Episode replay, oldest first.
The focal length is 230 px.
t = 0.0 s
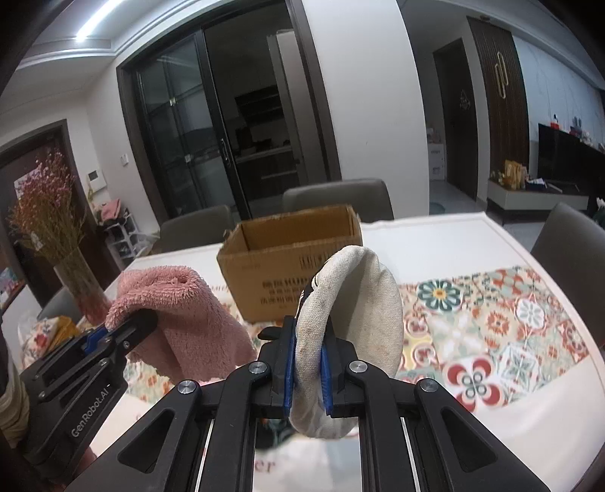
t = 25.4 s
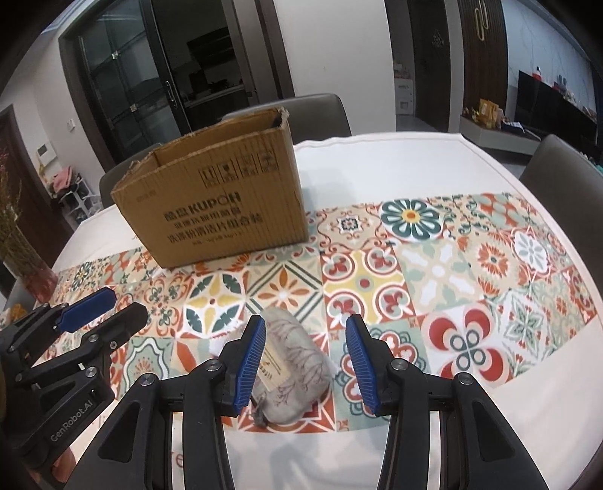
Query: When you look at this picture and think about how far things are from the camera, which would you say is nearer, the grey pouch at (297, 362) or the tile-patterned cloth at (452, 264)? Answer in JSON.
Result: {"value": "grey pouch"}
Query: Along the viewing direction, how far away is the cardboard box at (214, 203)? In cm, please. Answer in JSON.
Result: {"value_cm": 23.9}
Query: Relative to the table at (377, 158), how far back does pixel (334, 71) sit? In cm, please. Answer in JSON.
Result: {"value_cm": 52.4}
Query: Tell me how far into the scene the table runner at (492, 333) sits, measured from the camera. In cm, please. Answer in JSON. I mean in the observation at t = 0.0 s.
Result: {"value_cm": 28.1}
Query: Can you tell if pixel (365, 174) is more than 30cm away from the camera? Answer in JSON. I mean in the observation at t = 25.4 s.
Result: {"value": true}
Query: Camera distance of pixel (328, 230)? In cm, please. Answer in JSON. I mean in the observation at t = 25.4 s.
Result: {"value_cm": 31.0}
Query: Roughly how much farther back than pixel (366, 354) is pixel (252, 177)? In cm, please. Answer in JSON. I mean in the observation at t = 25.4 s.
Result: {"value_cm": 13.5}
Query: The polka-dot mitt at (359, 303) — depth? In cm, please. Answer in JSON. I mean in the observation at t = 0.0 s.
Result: {"value_cm": 12.8}
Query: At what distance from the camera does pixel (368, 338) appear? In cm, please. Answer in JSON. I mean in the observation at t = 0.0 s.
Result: {"value_cm": 12.2}
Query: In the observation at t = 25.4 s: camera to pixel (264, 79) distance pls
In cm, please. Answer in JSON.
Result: {"value_cm": 112.6}
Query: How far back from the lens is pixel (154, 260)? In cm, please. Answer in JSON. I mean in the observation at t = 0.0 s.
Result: {"value_cm": 81.6}
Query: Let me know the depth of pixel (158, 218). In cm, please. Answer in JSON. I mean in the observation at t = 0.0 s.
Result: {"value_cm": 170.7}
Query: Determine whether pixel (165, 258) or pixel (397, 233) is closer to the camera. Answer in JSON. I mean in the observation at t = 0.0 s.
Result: {"value": "pixel (397, 233)"}
